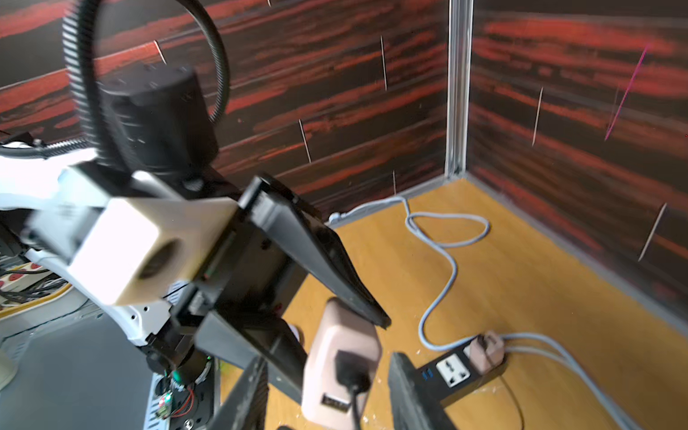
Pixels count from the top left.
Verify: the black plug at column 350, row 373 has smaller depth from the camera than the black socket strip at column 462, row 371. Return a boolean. true
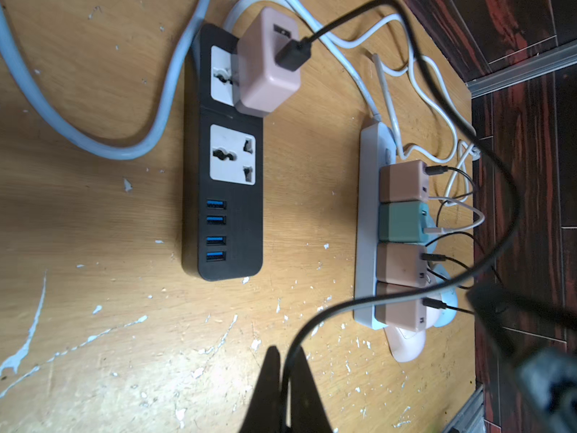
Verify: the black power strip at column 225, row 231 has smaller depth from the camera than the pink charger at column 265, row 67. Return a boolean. false
